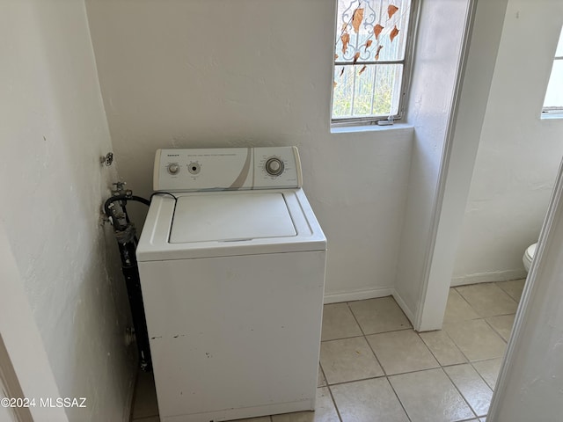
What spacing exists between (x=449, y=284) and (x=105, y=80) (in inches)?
68.5

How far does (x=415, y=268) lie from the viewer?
2.02 meters

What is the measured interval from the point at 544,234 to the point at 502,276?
4.81 ft

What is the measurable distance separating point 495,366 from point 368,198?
94 centimetres

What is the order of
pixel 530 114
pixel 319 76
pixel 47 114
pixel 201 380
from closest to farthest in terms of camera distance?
1. pixel 47 114
2. pixel 201 380
3. pixel 319 76
4. pixel 530 114

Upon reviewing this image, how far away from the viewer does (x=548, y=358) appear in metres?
1.14

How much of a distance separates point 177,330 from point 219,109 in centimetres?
88

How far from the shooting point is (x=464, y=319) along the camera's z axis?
212 cm

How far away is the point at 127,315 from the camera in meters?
1.75

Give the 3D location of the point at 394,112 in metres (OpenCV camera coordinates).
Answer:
(0.54, -0.47, 1.96)

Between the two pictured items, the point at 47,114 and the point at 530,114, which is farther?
the point at 530,114

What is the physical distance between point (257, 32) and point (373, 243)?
117cm

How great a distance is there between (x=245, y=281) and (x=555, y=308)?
0.87 meters

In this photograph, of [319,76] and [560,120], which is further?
[560,120]

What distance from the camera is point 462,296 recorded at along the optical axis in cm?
230

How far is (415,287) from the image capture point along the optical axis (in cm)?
203

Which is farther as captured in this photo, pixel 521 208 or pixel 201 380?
pixel 521 208

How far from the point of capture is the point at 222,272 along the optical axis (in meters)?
1.25

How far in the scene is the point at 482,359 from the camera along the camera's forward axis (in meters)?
1.87

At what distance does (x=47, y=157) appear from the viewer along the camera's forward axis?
1006 mm

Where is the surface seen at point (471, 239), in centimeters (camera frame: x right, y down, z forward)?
(107, 16, 229)

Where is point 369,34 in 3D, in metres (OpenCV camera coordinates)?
(0.39, -0.77, 1.79)

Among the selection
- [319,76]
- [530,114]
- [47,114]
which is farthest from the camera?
[530,114]
